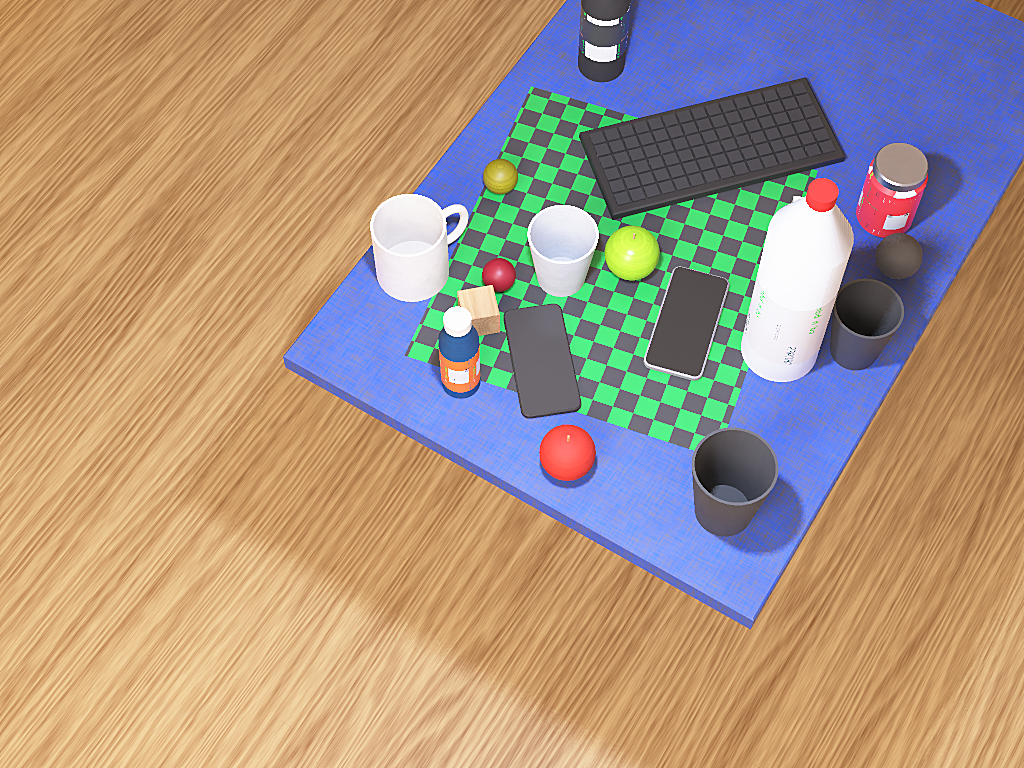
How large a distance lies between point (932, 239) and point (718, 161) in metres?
0.273

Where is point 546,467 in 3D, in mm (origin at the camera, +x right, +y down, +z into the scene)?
(38, 91, 1788)

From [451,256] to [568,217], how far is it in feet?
0.511

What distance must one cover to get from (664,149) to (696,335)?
262 mm

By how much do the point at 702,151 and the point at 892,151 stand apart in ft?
0.775

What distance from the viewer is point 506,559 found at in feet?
8.582

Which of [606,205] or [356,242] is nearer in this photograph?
[606,205]

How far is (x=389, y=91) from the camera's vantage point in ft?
10.090

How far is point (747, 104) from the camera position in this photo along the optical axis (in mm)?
2049

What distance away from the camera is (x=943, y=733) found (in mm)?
2477

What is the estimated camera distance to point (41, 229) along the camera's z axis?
9.596 feet

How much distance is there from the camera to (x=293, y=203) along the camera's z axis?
2.952 meters

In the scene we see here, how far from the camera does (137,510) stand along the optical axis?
265.8cm

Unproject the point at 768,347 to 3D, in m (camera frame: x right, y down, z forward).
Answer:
(0.285, -0.040, 1.822)

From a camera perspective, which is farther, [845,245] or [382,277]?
[382,277]

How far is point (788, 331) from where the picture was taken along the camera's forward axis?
5.838ft

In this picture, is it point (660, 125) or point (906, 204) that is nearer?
point (906, 204)
